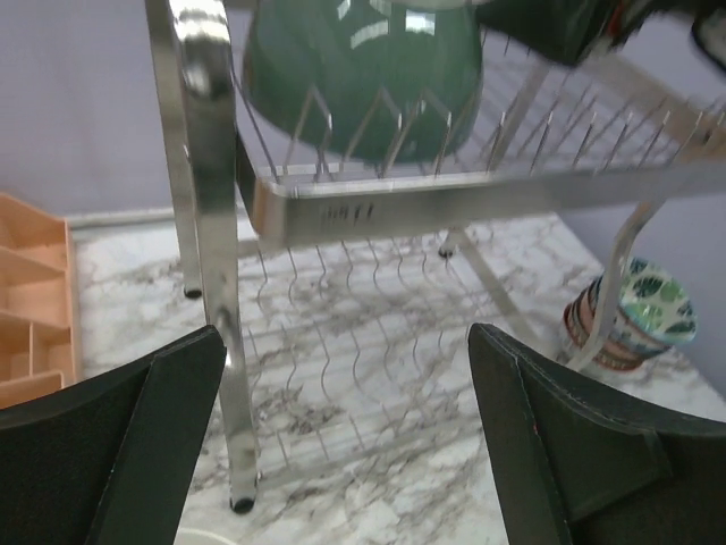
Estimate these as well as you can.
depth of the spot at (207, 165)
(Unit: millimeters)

195 mm.

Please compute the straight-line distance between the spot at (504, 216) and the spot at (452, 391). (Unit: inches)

14.5 in.

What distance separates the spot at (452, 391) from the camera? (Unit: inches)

22.0 in.

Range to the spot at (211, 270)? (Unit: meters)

0.243 m.

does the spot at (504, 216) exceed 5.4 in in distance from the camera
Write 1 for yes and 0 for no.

1

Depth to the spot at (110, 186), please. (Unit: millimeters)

589 mm.

